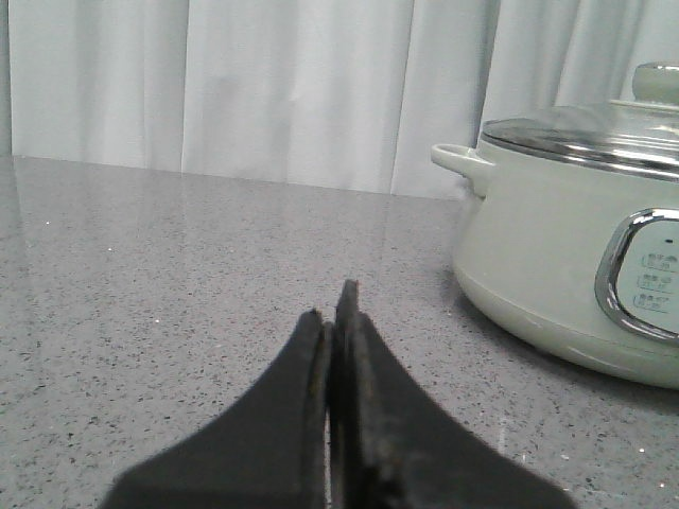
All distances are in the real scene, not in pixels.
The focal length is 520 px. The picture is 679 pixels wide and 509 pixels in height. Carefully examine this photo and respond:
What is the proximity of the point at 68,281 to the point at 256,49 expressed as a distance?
0.451 meters

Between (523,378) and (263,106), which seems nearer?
(523,378)

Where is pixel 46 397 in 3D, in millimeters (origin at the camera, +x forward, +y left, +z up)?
(262, 147, -83)

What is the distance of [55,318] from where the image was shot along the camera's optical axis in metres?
0.336

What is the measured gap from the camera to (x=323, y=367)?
10.6 cm

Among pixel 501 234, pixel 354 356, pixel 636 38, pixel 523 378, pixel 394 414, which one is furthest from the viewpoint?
pixel 636 38

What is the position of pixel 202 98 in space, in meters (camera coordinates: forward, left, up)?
(0.746, 0.198, 0.190)

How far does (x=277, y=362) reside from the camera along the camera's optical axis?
96 mm

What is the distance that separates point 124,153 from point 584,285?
2.243 feet

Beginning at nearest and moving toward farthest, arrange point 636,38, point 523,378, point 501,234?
point 523,378 < point 501,234 < point 636,38

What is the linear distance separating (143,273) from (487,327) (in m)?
0.271

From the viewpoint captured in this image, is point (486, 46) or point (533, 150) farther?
point (486, 46)

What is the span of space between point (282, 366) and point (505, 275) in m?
0.271

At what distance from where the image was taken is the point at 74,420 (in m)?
0.248

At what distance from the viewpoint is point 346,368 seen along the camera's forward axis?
0.353ft

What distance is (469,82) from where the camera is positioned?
28.98 inches

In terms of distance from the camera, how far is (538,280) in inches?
12.59

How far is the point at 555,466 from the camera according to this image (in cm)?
24.9

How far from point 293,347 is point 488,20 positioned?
0.715 meters

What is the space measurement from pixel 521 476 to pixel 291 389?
0.120ft

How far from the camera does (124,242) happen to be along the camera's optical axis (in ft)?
1.577

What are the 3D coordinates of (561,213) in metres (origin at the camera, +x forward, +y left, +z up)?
(0.306, -0.129, 0.010)

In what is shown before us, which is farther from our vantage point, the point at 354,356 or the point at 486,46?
the point at 486,46
